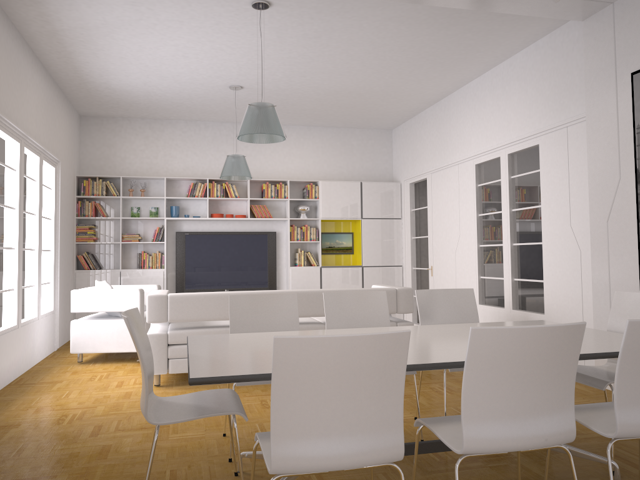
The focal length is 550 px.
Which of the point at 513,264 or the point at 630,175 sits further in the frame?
the point at 513,264

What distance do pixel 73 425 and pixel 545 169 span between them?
502cm

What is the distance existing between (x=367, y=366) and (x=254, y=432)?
2184 mm

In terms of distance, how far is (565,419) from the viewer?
2.10m

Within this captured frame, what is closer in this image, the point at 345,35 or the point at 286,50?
the point at 345,35

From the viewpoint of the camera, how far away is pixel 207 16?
17.5ft

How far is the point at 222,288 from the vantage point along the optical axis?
30.1 feet

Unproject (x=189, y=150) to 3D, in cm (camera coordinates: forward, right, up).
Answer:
(934, -220, 131)

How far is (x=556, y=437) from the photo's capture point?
6.79ft

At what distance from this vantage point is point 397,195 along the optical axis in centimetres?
977

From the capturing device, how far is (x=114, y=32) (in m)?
5.67

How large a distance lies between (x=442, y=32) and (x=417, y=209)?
3853 millimetres

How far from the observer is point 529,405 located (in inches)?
80.5

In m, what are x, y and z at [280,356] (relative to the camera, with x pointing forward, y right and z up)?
(1.80, -0.13, -0.42)

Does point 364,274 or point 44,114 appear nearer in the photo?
point 44,114

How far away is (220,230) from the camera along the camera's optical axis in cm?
931

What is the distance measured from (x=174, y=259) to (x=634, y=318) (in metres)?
7.15

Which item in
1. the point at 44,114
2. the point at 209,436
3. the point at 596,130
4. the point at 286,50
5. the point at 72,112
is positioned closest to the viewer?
the point at 209,436

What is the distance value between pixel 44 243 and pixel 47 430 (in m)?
3.61

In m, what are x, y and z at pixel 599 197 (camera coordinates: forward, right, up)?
(4.90, 2.48, 0.28)

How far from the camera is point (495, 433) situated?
2010 millimetres

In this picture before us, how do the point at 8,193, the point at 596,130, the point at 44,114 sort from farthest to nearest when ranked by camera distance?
the point at 44,114 > the point at 8,193 > the point at 596,130

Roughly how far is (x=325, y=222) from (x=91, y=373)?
497cm
